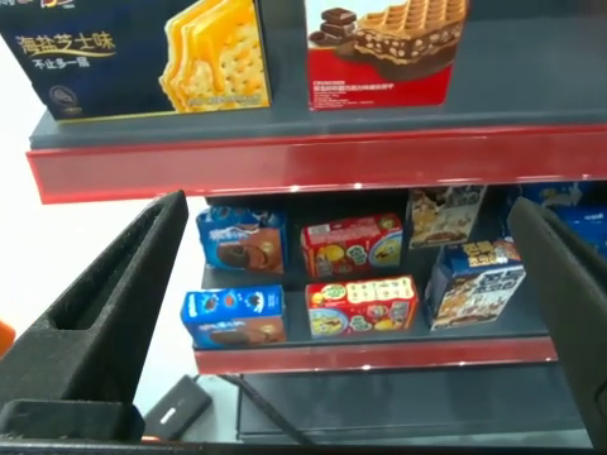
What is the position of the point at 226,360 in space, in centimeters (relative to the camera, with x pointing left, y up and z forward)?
(11.2, -19.7, 60.9)

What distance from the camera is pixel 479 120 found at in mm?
280

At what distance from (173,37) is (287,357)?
1.542 ft

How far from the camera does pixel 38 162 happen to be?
0.29 m

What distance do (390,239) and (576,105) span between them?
0.35 m

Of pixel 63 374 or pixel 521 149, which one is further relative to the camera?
pixel 521 149

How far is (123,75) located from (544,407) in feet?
3.59

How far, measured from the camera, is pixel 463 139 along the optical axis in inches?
11.07

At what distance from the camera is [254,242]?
631 mm

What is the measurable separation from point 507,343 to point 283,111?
50.1cm

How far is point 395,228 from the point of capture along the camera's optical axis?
0.61 meters

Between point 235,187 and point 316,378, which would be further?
point 316,378

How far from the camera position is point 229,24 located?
0.26 m

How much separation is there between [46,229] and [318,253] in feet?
4.05

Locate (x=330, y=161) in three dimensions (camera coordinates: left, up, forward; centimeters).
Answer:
(-1.9, 4.6, 28.8)

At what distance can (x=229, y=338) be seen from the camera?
578 mm

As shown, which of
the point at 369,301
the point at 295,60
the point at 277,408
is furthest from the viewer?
the point at 277,408

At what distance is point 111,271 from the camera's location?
3.78 inches

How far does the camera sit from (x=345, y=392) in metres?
0.97

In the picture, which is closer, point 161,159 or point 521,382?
point 161,159

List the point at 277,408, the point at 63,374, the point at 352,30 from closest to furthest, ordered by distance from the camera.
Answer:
the point at 63,374 → the point at 352,30 → the point at 277,408

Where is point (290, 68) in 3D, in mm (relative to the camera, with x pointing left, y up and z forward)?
(10, 125, 327)

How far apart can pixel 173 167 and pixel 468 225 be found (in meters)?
0.52
